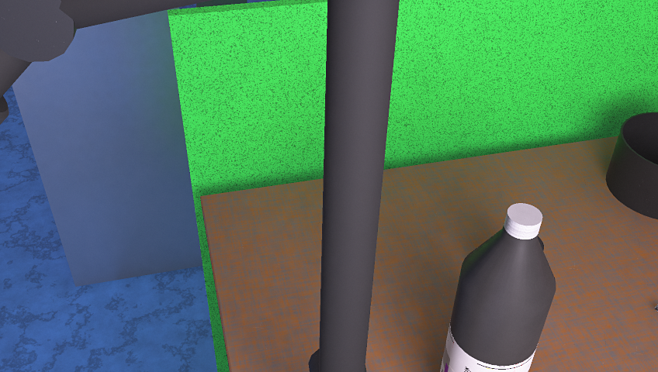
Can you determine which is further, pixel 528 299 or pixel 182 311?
pixel 182 311

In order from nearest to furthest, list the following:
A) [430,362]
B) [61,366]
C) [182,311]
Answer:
1. [430,362]
2. [61,366]
3. [182,311]

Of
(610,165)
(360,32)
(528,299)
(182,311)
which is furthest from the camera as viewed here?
(182,311)

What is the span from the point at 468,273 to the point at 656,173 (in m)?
0.539

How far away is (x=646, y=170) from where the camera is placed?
102.5 centimetres

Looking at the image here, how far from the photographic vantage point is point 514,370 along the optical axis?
0.660 meters

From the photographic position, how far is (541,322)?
631mm

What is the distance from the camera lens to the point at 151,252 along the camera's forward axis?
2.161m

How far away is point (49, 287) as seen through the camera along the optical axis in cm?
217.3

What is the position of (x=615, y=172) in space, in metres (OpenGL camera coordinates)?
(0.460, 0.022, -1.088)

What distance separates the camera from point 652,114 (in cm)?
112.3

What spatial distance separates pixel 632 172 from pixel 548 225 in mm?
154

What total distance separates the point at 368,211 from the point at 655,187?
2.387ft

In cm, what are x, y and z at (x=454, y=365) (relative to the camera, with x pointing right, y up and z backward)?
(12.7, -18.3, -69.0)

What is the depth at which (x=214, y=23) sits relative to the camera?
96.4 cm

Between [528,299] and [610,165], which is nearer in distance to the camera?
[528,299]

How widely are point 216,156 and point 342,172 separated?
68.9 cm

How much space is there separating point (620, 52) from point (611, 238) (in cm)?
36.2

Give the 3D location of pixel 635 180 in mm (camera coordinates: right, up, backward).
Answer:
(474, 8, -1048)

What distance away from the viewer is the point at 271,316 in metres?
0.893

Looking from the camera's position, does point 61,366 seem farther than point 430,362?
Yes

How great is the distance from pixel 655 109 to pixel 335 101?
3.539 feet

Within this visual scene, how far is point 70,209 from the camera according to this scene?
78.00 inches
